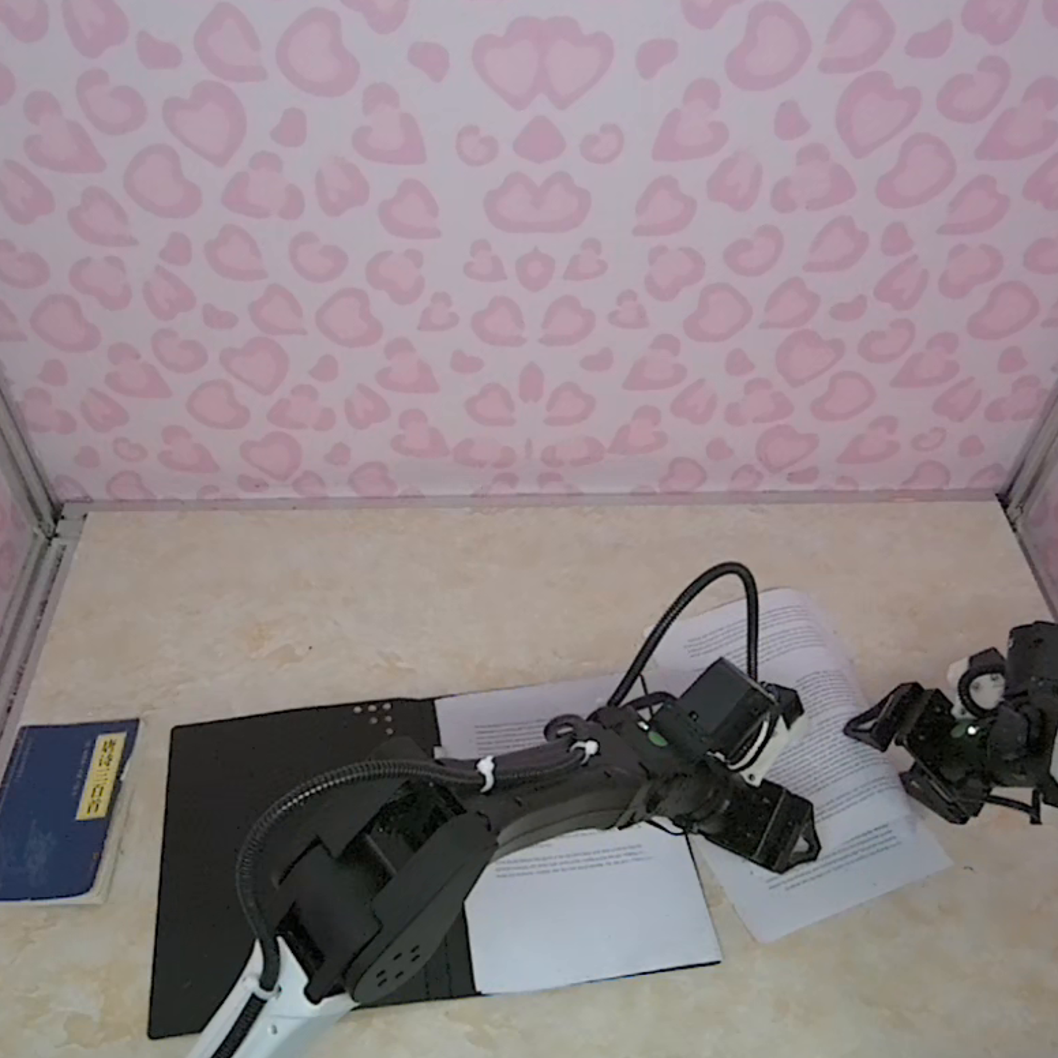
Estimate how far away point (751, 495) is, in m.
1.264
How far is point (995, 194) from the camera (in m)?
0.975
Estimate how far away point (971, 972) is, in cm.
87.3
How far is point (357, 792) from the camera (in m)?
0.595
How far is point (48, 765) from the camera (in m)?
1.002
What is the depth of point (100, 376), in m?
1.128
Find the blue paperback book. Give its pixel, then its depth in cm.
(53, 818), 95.6 cm
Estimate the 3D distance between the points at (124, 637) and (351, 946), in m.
0.656
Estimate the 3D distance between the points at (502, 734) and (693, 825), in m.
0.244
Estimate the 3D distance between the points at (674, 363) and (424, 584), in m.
0.371
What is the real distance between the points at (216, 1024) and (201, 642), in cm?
54.9
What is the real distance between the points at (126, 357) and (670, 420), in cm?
61.2
